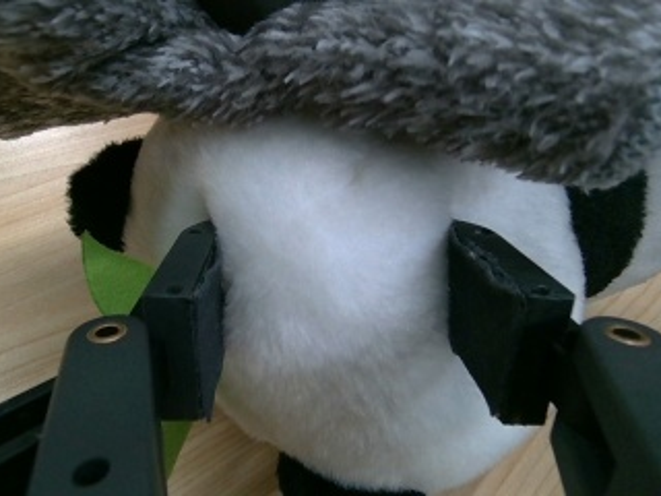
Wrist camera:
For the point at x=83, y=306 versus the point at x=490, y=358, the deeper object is the point at x=83, y=306.
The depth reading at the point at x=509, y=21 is 8.1 centimetres.
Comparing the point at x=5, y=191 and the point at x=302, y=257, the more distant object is the point at x=5, y=191.
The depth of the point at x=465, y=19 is 8.0 centimetres.
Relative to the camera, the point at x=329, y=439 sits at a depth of 11.2 centimetres.
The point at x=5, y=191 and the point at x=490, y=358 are 18.9 centimetres apart.
